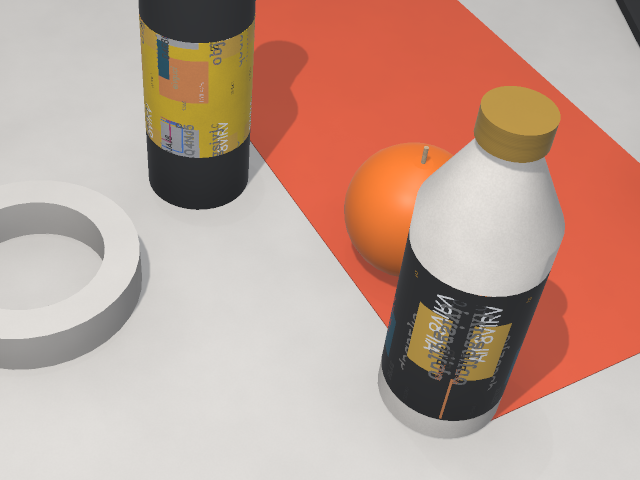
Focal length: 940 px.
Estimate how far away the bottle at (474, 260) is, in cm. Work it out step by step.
Physical size ≈ 5.9 cm
Opposite edges: (408, 235), (543, 286)
Apparent size = sqrt((543 - 408)^2 + (286 - 235)^2) = 144 px
Depth = focal length * physical size / apparent size = 940 * 5.9 / 144 = 38.5 cm
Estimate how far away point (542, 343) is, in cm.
49.9
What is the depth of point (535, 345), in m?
0.498
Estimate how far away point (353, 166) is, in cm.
58.7
